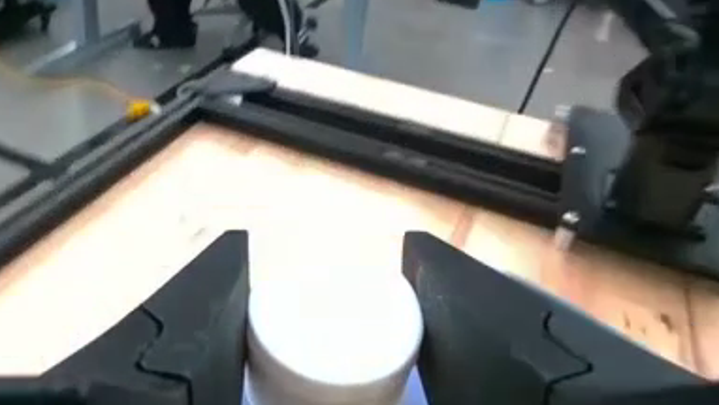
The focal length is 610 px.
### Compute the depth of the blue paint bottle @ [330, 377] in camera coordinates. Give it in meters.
Depth: 0.088 meters.

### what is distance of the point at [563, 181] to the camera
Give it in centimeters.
Close to 48.6 centimeters.

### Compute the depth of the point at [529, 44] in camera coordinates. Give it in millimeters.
3310 millimeters from the camera.

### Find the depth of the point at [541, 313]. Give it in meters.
Around 0.077 meters.

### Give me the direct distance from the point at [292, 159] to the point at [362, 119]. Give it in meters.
0.078 meters

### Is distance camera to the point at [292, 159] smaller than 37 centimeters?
No.

